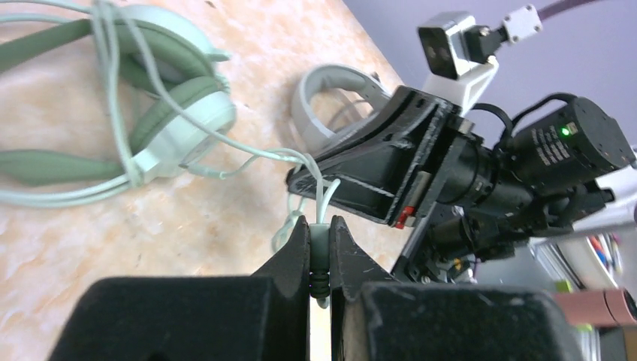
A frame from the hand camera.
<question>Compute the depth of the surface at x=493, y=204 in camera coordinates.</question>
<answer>274mm</answer>
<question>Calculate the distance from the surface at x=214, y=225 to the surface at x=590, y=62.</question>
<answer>664mm</answer>
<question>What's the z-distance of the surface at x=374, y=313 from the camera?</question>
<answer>36mm</answer>
